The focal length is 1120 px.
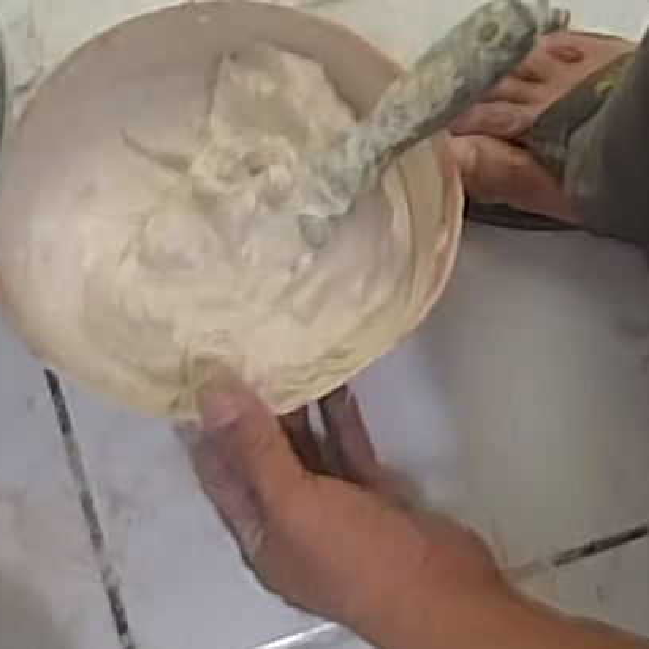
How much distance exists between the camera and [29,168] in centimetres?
52.6

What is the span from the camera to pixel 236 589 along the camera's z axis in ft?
1.735

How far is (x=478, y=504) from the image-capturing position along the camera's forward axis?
54.6 cm

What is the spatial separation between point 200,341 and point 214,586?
116 millimetres

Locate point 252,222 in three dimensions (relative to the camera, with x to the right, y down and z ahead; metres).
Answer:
(-0.034, -0.047, 0.512)

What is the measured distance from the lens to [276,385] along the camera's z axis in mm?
506

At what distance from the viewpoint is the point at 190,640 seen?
20.62 inches

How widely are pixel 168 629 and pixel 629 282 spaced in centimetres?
27.1

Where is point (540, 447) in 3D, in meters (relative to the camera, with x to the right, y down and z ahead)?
(0.102, 0.057, 0.553)

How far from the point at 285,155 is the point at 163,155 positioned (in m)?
0.078

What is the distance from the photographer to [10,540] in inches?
20.34

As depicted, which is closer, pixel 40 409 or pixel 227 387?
pixel 227 387

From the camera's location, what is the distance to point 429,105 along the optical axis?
1.571ft

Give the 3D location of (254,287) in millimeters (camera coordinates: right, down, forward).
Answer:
(-33, -18, 520)

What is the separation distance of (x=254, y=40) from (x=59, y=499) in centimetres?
23.8

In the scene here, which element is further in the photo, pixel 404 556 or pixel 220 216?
pixel 220 216

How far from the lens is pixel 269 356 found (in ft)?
1.712

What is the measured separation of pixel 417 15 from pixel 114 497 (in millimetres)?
290

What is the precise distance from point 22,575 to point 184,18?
0.897 ft

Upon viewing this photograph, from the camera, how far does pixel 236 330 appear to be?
0.517 meters

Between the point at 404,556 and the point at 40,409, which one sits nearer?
the point at 404,556
